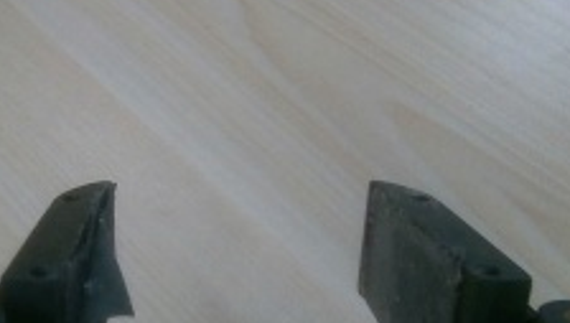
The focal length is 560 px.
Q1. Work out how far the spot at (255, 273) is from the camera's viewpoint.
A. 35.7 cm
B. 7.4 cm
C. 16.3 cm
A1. C

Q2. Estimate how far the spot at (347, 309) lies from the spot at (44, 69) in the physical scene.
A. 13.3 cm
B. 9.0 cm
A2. A

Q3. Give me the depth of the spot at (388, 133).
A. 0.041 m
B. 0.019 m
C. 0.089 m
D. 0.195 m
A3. D

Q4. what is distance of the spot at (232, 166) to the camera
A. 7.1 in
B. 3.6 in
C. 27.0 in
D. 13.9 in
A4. A

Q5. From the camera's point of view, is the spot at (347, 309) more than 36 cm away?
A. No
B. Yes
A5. A

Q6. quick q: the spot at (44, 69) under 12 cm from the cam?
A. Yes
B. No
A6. B

